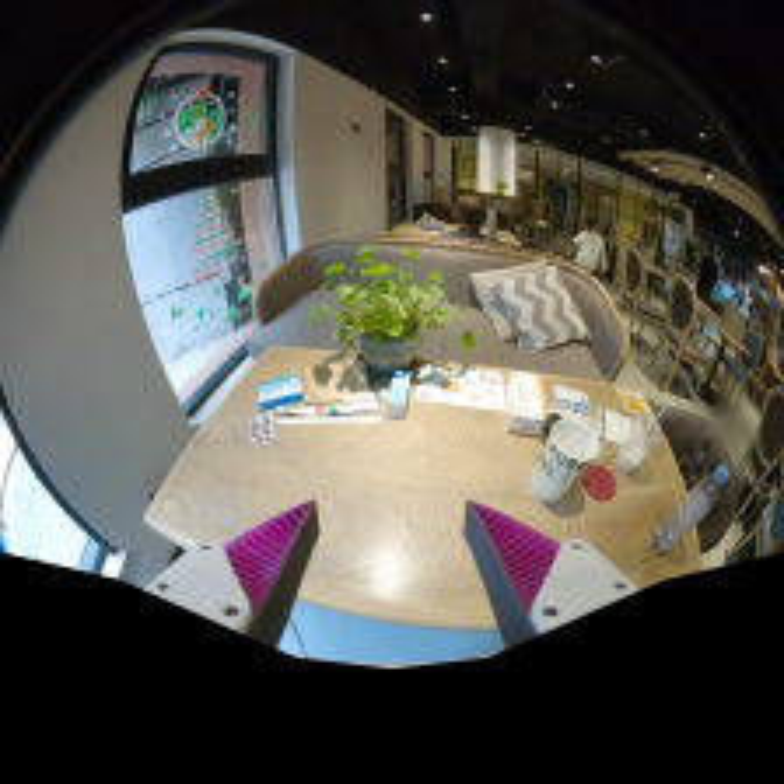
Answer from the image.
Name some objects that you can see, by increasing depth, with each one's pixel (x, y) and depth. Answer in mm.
clear plastic cup: [645, 435]; 443 mm
white paper cup: [572, 446]; 454 mm
red round coaster: [596, 481]; 493 mm
pill blister pack: [260, 428]; 620 mm
green potted plant: [383, 306]; 637 mm
blue and white box: [281, 390]; 675 mm
blue and white box: [400, 379]; 685 mm
chevron patterned pillow: [540, 309]; 1269 mm
chevron patterned pillow: [484, 281]; 1418 mm
gray sofa: [285, 302]; 1567 mm
wooden chair: [635, 299]; 2179 mm

